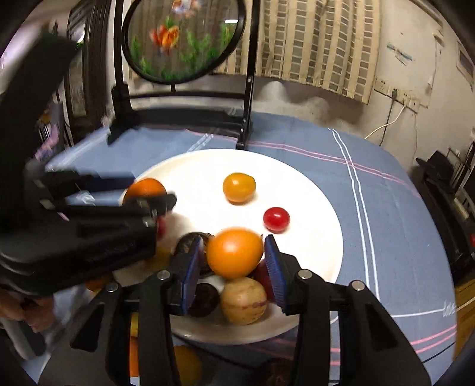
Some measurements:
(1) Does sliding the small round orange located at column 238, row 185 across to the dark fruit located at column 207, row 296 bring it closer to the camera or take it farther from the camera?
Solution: closer
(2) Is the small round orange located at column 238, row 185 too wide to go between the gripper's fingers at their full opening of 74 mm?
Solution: no
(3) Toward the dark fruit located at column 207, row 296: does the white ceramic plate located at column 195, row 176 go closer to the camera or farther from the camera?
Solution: closer
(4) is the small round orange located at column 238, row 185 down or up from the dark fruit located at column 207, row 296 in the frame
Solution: up
